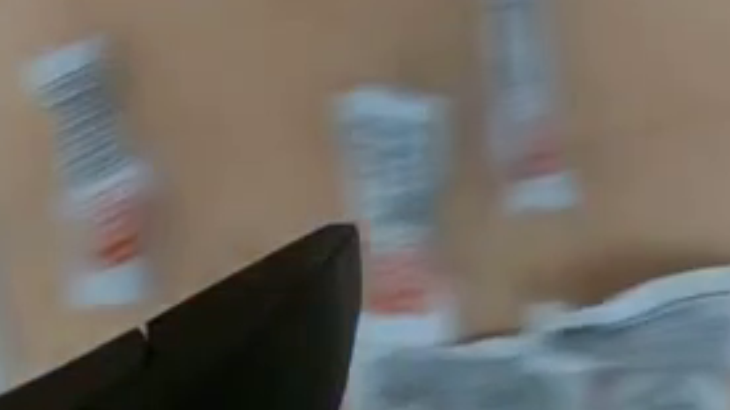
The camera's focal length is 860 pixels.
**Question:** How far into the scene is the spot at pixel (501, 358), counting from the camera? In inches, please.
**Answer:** about 8.3 inches

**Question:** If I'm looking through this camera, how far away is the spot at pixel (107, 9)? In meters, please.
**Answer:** about 0.208 meters

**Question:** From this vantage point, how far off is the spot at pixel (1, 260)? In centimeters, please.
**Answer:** about 22.8 centimeters

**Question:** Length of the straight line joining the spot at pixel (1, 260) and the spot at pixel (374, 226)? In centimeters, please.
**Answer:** about 9.1 centimeters

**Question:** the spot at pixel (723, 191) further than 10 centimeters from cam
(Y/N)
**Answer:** Y

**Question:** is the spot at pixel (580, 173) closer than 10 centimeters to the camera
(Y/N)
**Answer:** N

